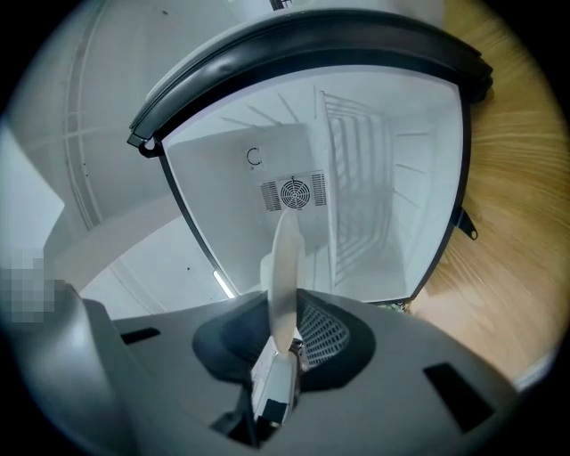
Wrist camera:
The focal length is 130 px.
Check if the spot at <162, 260> is closer to camera than the spot at <378, 236>.
no

closest to cam between the spot at <307, 286> and the spot at <249, 128>?
the spot at <249, 128>

Along the viewing direction, how far away is the spot at <281, 106>?
14.6 cm

Estimate, in the real 3D scene, the distance from the spot at <214, 115> to the spot at <301, 199>.
27.1 cm

Based on this photo, what's the distance between the spot at <281, 106> and the spot at <162, 260>?
239.7 cm

